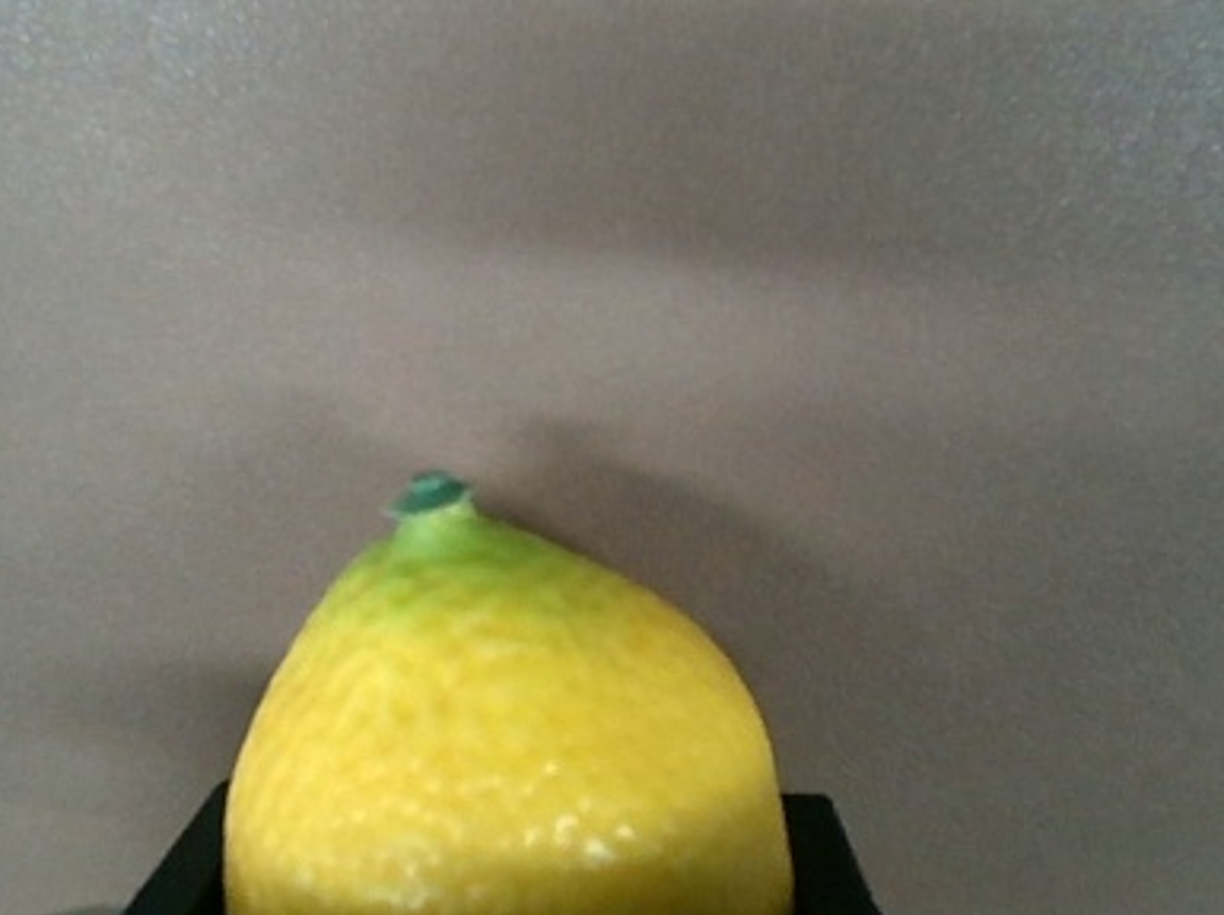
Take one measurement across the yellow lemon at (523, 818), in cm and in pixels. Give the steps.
Actual span ≈ 5.6 cm
Opposite edges: (227, 818), (780, 818)
Span in the image = 780 - 227 = 553 px
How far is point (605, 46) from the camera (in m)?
0.141
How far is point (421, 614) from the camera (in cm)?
12.4
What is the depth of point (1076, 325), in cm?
15.1
